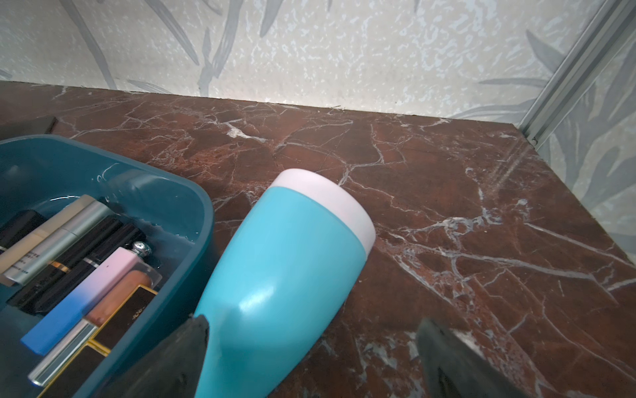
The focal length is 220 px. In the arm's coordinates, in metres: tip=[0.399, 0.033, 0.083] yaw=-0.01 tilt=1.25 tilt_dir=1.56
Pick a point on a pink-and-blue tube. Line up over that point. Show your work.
Pink-and-blue tube: at (86, 289)
Spot straight below the gripper: (311, 351)
Error right in the picture: about -0.161 m
Error up in the picture: about 0.037 m
Picture right, in the arm's axes = (cos(yaw), sin(yaw)) = (cos(-0.01), sin(-0.01)) = (1.000, -0.010)
Picture up, in the arm's axes = (-sin(yaw), cos(yaw)) = (0.010, 1.000)
Move = error right * picture right + error up * picture up = -0.161 * (1.000, -0.010) + 0.037 * (0.010, 1.000) = (-0.161, 0.039) m
Goal = tip + move = (0.399, 0.033) + (-0.161, 0.039) = (0.238, 0.072) m
Distance to move = sqrt((-0.161)^2 + 0.039^2) = 0.166 m
Lined up before the move (within 0.02 m)? 0.166 >= 0.02, so no
